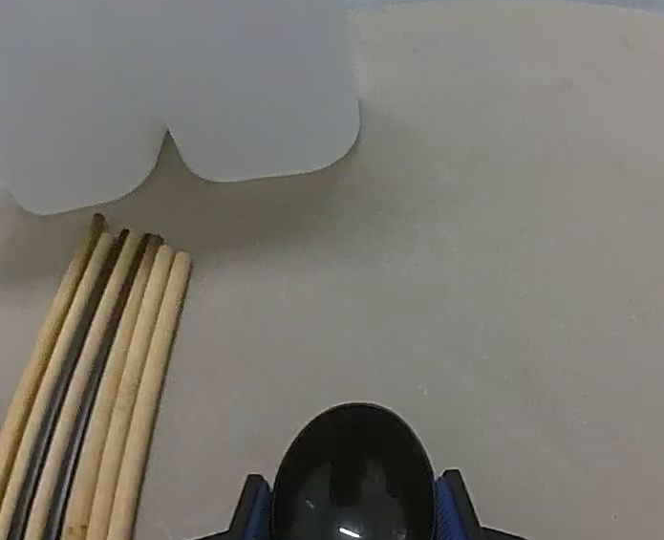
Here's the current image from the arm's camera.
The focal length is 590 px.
**Question:** Compute the depth of pixel x=393, y=63 in camera coordinates. Answer in cm.
**Answer:** It's roughly 24.6 centimeters from the lens.

**Question:** What distance separates the black spoon located at x=353, y=520 from the camera (cm)?
**Answer:** It's 10.4 centimeters away.

**Question:** Which is closer to the camera if you compare pixel x=152, y=281 and the white holder located at x=161, y=23?
**Answer:** The white holder located at x=161, y=23 is nearer the lens.

**Question:** Which has the larger depth value, the counter located at x=639, y=310 or pixel x=508, y=212?
**Answer:** Pixel x=508, y=212, I'd say.

**Question:** Give me the range from the camera to pixel x=255, y=341. Answer in cm.
**Answer:** 15.9 centimeters.

